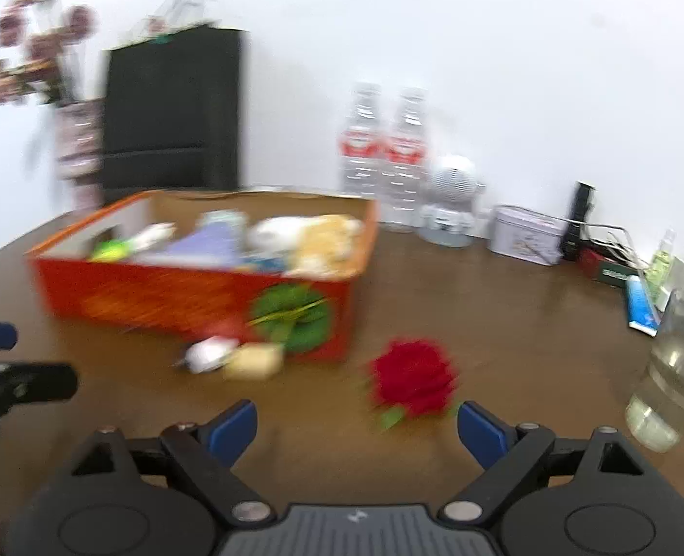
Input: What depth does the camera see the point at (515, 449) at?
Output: 7.1 cm
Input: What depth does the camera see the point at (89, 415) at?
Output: 18.6 cm
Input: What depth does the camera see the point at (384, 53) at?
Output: 47.2 cm
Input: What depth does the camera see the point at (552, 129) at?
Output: 46.5 cm
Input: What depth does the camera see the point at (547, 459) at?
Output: 7.2 cm
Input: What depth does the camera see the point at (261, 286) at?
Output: 22.9 cm
